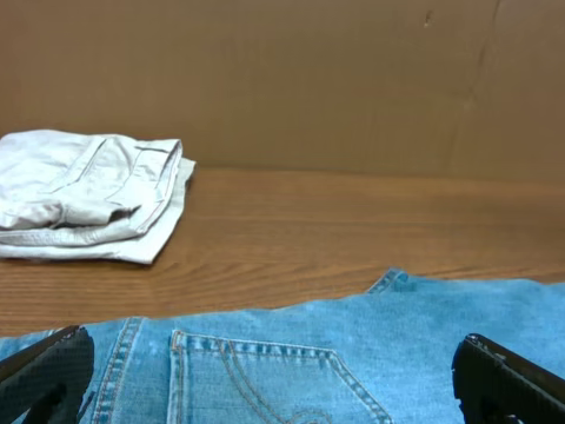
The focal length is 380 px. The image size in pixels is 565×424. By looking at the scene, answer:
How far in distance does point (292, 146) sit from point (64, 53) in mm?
354

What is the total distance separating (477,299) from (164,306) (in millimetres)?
300

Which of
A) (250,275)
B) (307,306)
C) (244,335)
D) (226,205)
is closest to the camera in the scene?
(244,335)

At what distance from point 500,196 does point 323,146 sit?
11.62 inches

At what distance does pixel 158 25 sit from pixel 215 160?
21.0 cm

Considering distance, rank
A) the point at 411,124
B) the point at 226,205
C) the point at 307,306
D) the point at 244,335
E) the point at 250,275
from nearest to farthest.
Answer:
the point at 244,335 → the point at 307,306 → the point at 250,275 → the point at 226,205 → the point at 411,124

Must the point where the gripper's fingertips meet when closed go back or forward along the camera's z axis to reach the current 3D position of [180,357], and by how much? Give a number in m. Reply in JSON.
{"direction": "forward", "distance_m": 0.191}

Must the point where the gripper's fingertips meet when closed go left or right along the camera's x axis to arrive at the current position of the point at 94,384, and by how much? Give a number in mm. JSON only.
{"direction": "left", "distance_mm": 127}

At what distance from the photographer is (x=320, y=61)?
0.555 m

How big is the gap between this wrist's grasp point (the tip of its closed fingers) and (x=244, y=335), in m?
0.231

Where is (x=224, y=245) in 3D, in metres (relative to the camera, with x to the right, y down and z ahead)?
(-0.065, 0.038, 0.428)

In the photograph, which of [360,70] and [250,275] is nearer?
[250,275]

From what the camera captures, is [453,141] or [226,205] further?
[453,141]

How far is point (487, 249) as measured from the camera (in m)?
0.472

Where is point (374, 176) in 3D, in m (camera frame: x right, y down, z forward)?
(0.154, -0.060, 0.642)

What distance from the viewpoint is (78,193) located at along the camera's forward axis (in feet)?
1.406

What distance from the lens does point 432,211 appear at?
54.8cm

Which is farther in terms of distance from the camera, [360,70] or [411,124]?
[411,124]

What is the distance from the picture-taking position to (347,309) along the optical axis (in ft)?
1.146

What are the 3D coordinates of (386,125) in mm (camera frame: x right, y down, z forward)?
(166, -138, 611)

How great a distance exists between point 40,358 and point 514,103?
708 millimetres

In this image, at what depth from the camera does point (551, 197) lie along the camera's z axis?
2.057 ft

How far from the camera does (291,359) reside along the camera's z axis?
0.978ft

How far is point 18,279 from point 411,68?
562 millimetres

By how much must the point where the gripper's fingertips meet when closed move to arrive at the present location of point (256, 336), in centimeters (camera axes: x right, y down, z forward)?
(-1.9, 6.8, 21.9)

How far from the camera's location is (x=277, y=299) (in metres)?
0.360

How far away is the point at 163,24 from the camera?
51.5cm
